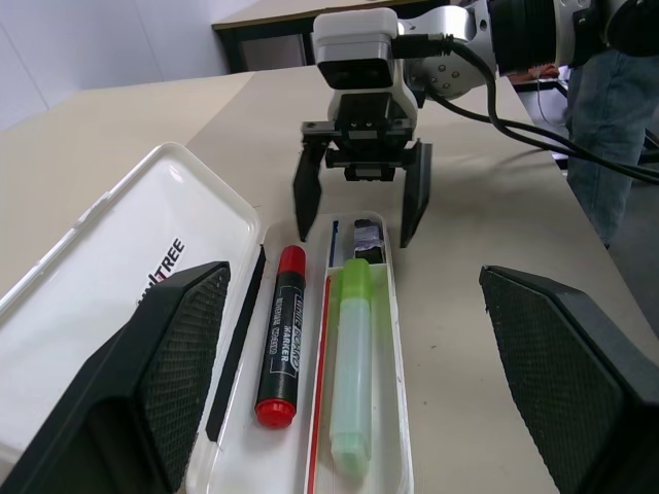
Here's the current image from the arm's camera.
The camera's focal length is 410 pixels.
Please tell me the depth of the green marker at (352, 360) as seen from the camera. No need to be exact. Answer in a sentence.
From the viewpoint of this photo, the green marker at (352, 360) is 19 centimeters away.
What's the distance to the red marker at (280, 333) from the camera position? No need to be exact. Answer in a sentence.
The camera is separated from the red marker at (280, 333) by 21 centimeters.
Give me the depth of the surface at (445, 376). No need to be exact. Answer in a sentence.
From the viewpoint of this photo, the surface at (445, 376) is 19 centimeters away.
The small dark block at (366, 240) is how far from the camera? No need to be exact. Answer in a sentence.
In this image, the depth of the small dark block at (366, 240) is roughly 27 centimeters.
